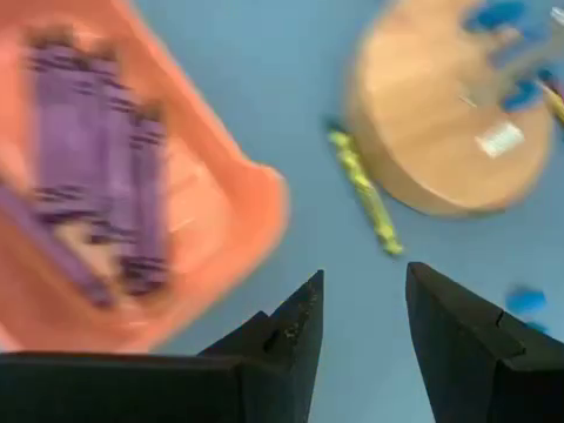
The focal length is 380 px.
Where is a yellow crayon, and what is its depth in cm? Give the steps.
Position in the image: (376, 210)
Opposite edges: (335, 129), (397, 254)
Apparent size = √((397 − 335)² + (254 − 129)²) = 140 px
Actual size ≈ 8.3 cm
Depth = focal length × actual size / apparent size = 380 × 8.3 / 140 = 22.5 cm
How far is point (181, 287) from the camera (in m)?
0.187
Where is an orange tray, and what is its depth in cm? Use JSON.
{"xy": [227, 209], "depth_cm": 20.0}
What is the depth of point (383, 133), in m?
0.206
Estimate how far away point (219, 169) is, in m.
0.191
